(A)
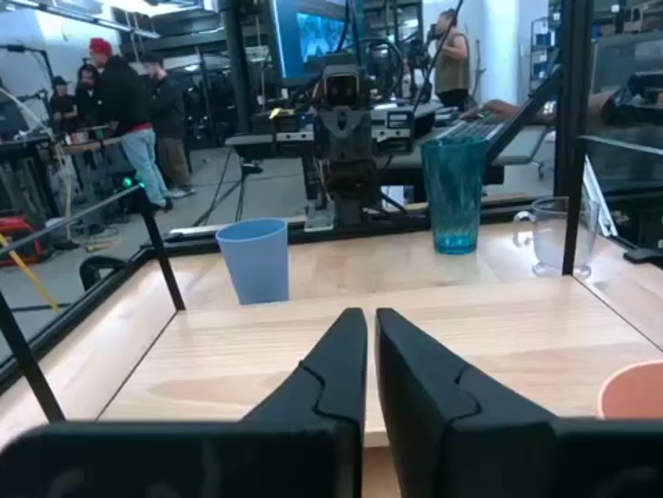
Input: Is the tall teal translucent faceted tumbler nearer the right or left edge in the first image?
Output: right
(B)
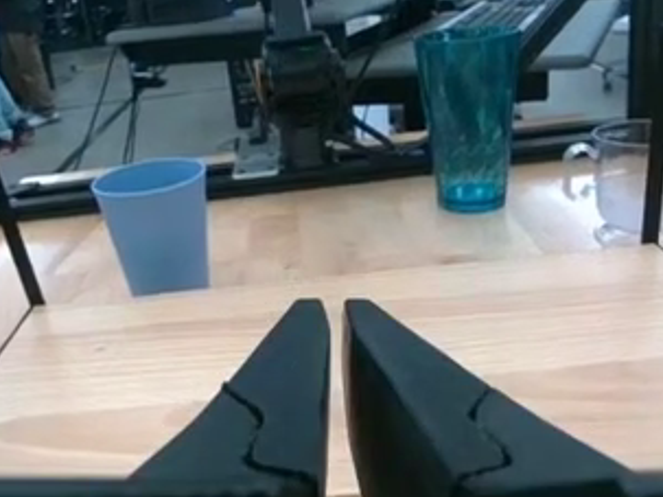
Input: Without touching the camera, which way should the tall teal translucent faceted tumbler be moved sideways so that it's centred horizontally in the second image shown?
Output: left
